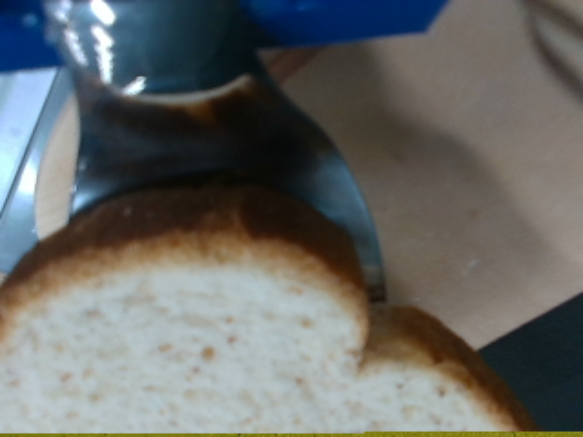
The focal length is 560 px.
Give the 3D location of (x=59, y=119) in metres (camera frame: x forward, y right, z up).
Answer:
(0.142, -0.061, 0.024)

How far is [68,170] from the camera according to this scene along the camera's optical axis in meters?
0.149

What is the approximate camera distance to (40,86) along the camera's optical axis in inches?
5.67

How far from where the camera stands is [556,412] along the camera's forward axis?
0.363 meters

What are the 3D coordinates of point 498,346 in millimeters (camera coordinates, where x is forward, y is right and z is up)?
(422, 149, -98)

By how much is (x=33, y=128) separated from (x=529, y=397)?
0.357 metres

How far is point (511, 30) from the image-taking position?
0.113 meters

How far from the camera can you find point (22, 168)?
15.8 centimetres

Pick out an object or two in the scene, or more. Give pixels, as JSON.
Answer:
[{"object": "toast", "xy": [201, 346]}]

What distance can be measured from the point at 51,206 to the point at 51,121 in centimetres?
2.3

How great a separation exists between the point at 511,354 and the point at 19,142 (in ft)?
1.191

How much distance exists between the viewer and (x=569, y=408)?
35.8cm

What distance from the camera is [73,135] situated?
14.2 cm

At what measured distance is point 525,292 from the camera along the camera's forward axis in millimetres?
154
